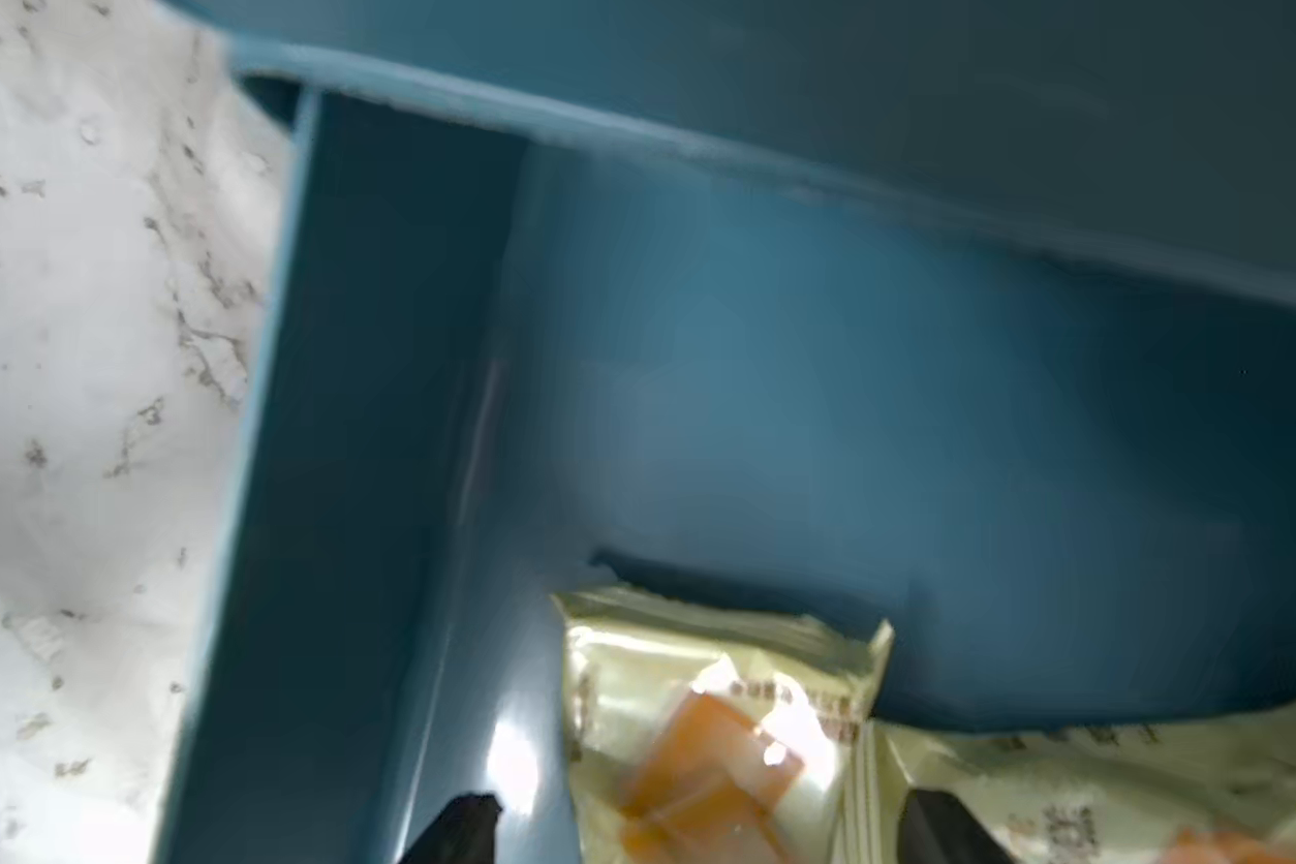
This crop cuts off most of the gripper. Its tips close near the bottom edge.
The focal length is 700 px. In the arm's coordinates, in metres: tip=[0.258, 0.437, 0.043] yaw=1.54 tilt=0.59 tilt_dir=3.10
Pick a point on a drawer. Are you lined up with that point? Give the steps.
Drawer: pixel (348, 432)
Going straight down, the gripper lands at: (684, 834)
Gap right in the picture ≈ -0.043 m
Gap up in the picture ≈ 0.052 m
Picture right, in the arm's axes = (cos(yaw), sin(yaw)) = (cos(1.54), sin(1.54)) = (0.031, 1.000)
Picture up, in the arm's axes = (-sin(yaw), cos(yaw)) = (-1.000, 0.031)
Move = gap right × picture right + gap up × picture up = -0.043 × (0.031, 1.000) + 0.052 × (-1.000, 0.031) = (-0.053, -0.041) m
Goal = tip + move = (0.258, 0.437) + (-0.053, -0.041) = (0.205, 0.396) m
Length of the move = √((-0.053)² + (-0.041)²) = 0.067 m
Lined up (within 0.02 m)? 0.067 ≥ 0.02, so no
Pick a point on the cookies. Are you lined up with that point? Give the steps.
Cookies: pixel (705, 773)
Going straight down, the gripper lands at: (684, 834)
Gap right in the picture ≈ 0.004 m
Gap up in the picture ≈ 0.008 m
Picture right, in the arm's axes = (cos(yaw), sin(yaw)) = (cos(1.54), sin(1.54)) = (0.031, 1.000)
Picture up, in the arm's axes = (-sin(yaw), cos(yaw)) = (-1.000, 0.031)
Move = gap right × picture right + gap up × picture up = 0.004 × (0.031, 1.000) + 0.008 × (-1.000, 0.031) = (-0.008, 0.004) m
Goal = tip + move = (0.258, 0.437) + (-0.008, 0.004) = (0.250, 0.441) m
Length of the move = √((-0.008)² + 0.004²) = 0.009 m
Lined up (within 0.02 m)? 0.009 < 0.02, so yes
